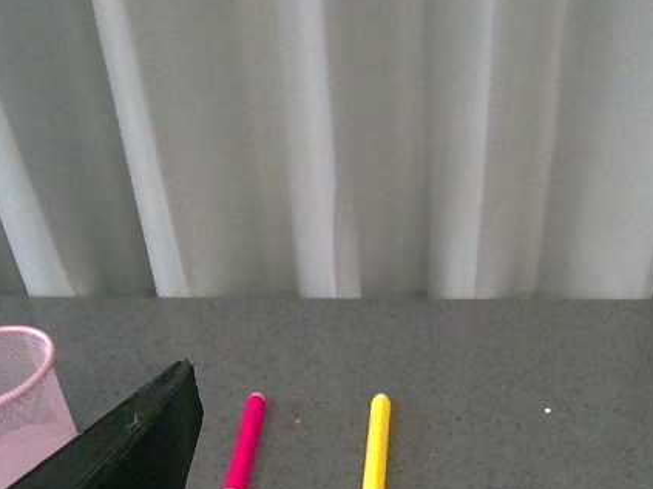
Poking the cup at 11,403 so it drifts toward the pink pen at 233,488: right or left side, as the camera sees it? Format: JSON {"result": "left"}
Which side of the cup at 11,403 would I tap, left or right as seen in the image, to move it closer to the pink pen at 233,488? Format: JSON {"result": "left"}
